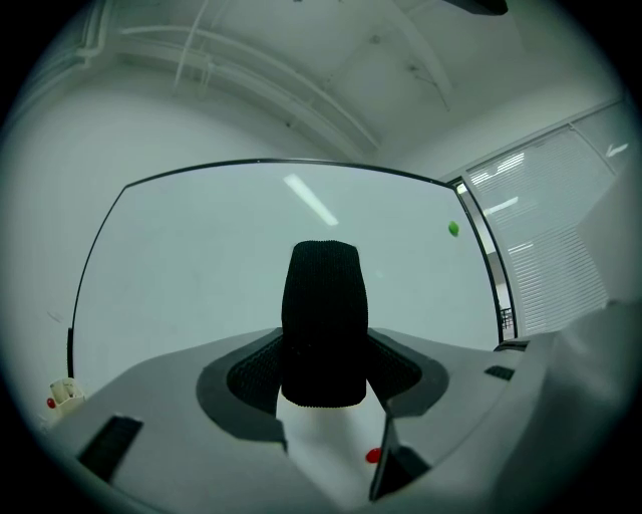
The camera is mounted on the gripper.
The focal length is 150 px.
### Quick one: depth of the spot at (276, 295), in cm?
19.7 centimeters

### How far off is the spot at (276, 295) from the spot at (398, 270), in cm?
18.8 centimeters

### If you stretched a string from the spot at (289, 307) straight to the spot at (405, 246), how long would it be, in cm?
23.2 centimeters

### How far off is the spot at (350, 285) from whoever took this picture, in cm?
9.5 centimeters

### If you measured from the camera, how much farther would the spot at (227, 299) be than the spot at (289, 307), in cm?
9.8 centimeters

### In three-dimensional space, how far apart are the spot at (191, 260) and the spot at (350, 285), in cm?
25.7 centimeters

